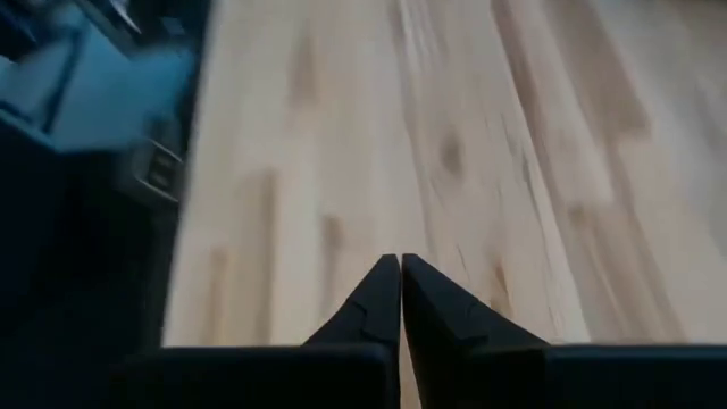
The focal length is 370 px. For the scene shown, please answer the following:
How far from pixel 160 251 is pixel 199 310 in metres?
0.071

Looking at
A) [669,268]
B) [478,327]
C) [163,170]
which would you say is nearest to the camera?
[478,327]

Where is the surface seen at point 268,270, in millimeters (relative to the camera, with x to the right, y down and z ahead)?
(-84, 55, 298)

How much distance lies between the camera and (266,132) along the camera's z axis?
1.166 ft

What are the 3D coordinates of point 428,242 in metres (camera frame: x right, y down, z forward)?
(0.043, 0.030, 0.279)

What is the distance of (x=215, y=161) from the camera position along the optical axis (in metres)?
0.355

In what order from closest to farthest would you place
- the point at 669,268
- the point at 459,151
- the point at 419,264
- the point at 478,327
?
the point at 478,327 < the point at 419,264 < the point at 669,268 < the point at 459,151

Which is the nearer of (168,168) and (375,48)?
(168,168)

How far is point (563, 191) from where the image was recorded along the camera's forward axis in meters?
0.271

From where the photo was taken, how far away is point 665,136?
0.271 meters

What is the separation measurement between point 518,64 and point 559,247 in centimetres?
16.7

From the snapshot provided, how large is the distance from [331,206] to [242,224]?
81 mm

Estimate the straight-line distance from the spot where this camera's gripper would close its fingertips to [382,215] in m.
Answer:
0.187

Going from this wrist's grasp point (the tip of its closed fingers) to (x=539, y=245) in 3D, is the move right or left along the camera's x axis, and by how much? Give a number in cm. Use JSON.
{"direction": "right", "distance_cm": 10.9}

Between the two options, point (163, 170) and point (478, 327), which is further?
point (163, 170)

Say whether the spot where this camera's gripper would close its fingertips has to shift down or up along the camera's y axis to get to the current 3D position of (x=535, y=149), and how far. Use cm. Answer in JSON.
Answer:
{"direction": "up", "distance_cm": 6.1}

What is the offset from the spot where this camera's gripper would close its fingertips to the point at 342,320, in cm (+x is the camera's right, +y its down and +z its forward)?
(-1.6, 0.3, -4.3)

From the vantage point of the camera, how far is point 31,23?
185.8 centimetres

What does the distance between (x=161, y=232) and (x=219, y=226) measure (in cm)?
5.8

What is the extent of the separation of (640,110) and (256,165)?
0.324 meters

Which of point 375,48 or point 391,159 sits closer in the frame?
point 391,159

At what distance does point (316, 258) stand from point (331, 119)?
0.132 metres

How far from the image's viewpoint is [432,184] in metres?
0.297

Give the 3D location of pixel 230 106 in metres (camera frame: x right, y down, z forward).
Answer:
(-0.147, -0.100, 0.379)

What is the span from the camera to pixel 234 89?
0.388 m

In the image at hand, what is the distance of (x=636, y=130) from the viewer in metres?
0.277

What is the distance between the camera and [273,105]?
1.205ft
